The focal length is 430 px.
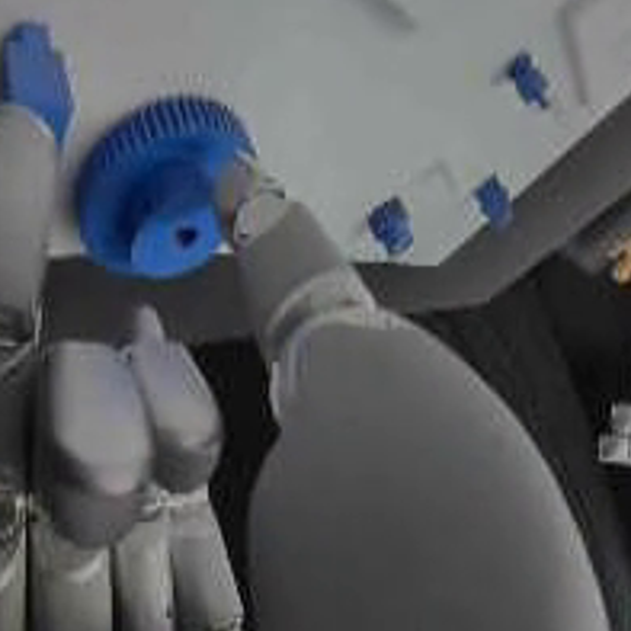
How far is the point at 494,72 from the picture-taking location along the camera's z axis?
180 millimetres

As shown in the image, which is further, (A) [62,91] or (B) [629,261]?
(B) [629,261]

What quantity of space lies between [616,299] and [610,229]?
1355 millimetres

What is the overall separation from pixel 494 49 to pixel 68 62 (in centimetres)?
15.9

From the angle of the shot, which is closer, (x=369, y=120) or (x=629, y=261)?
(x=369, y=120)

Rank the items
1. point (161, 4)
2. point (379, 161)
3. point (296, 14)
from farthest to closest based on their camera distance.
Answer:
point (379, 161) → point (296, 14) → point (161, 4)

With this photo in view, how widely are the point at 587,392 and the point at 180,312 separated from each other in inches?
109.99

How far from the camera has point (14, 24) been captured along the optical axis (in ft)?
0.24

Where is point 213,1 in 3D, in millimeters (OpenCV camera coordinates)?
(-23, -64, 97)

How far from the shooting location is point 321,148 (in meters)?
0.17

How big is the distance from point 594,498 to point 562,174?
2.04 metres

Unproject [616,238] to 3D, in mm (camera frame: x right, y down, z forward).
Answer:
(1025, -236, 1299)

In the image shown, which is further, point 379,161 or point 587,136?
point 587,136

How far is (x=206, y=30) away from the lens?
103mm

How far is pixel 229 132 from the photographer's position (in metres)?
0.12

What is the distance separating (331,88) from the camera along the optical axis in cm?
14.3

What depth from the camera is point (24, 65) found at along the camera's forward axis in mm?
67

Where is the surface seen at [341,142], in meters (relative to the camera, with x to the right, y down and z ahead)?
(0.011, -0.056, 0.172)

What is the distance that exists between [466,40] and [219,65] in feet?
0.32

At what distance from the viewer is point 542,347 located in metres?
2.17

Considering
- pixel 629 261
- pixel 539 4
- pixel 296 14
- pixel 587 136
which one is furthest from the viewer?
pixel 629 261

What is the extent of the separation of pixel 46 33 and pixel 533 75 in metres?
0.18

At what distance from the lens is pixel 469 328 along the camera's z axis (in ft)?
5.06
